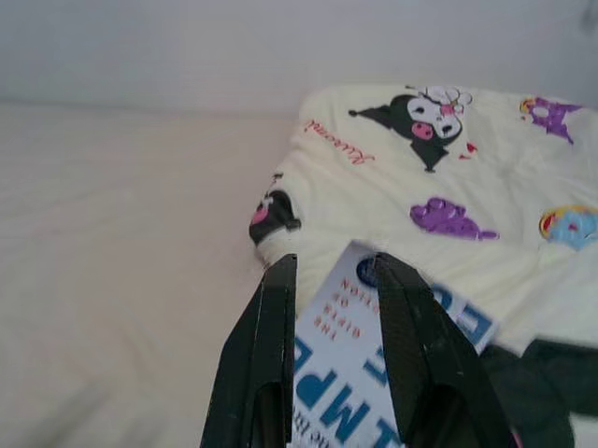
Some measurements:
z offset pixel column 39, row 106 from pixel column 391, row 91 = 0.199 m
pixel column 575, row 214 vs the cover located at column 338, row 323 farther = pixel column 575, row 214
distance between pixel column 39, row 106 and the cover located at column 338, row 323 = 1.029 m
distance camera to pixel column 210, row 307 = 0.471 m
